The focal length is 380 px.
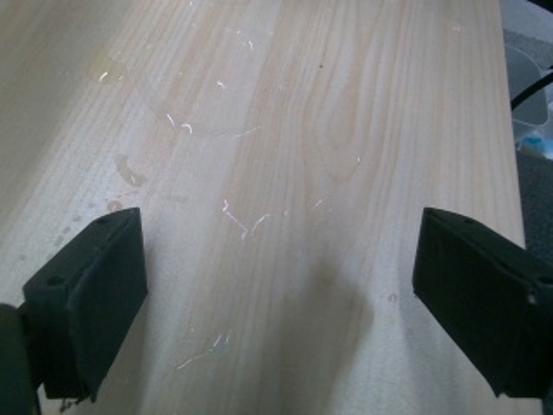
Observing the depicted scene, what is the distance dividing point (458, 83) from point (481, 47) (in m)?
0.032

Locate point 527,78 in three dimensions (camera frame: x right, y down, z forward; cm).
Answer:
(46.8, -24.1, 74.0)

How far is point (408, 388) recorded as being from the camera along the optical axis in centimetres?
10.9

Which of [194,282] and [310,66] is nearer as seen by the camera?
[194,282]

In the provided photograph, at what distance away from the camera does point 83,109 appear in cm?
11.7

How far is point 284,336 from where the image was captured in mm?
105

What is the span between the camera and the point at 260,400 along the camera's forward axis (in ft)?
0.317

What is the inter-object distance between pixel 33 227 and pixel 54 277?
0.051m

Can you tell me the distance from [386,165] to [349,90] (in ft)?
0.113

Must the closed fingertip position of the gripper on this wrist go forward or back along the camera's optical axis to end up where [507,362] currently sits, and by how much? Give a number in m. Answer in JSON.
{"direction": "back", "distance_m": 0.043}

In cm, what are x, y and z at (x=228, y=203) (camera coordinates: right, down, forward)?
(-1.5, -0.1, 11.7)

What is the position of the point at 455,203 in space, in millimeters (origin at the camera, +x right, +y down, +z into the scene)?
(64, -2, 141)

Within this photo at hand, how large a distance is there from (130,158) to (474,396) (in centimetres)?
12.4

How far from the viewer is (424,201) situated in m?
0.138

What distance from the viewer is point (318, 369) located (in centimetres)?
10.4

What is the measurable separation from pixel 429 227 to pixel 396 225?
0.036m

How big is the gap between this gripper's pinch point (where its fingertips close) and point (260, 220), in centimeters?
0.7

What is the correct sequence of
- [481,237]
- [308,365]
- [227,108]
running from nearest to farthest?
[481,237] < [308,365] < [227,108]

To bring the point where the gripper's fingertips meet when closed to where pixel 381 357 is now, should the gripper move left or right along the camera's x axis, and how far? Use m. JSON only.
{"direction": "right", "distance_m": 0.030}

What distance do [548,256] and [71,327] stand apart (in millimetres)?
242

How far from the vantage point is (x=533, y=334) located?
68 mm

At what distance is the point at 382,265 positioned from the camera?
123mm

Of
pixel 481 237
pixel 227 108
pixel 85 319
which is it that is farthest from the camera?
pixel 227 108

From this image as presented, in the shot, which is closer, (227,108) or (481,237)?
(481,237)

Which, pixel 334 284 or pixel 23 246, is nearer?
pixel 23 246

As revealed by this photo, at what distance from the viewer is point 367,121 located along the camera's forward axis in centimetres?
14.7

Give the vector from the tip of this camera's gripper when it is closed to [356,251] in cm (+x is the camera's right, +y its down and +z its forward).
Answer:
(2.6, 0.7, 0.8)
